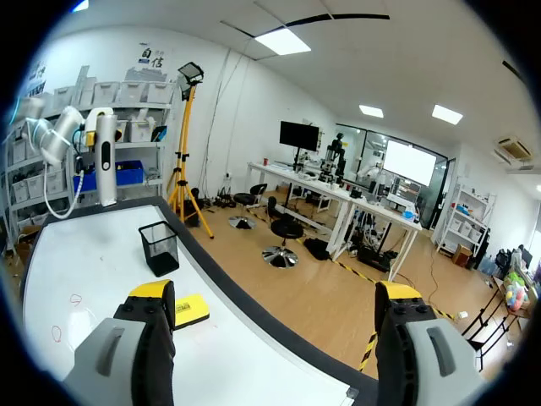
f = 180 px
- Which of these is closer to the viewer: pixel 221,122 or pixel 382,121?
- The nearer one is pixel 221,122.
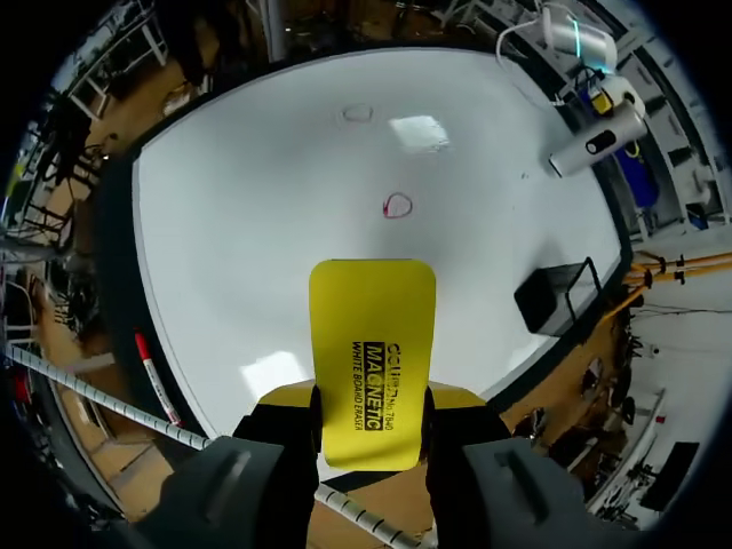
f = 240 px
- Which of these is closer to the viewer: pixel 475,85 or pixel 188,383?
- The nearer one is pixel 188,383.
